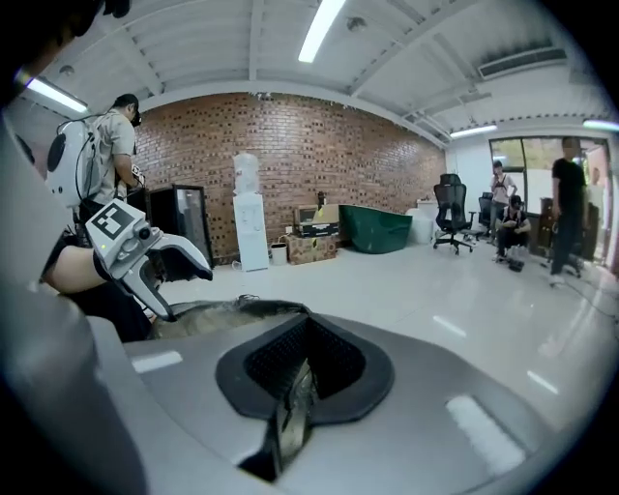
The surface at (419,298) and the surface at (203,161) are 9 feet apart.
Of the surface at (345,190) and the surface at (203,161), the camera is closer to the surface at (203,161).
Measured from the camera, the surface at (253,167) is 5 feet away.
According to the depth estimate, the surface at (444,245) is 7 feet from the camera.
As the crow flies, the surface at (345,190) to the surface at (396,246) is 4 feet.
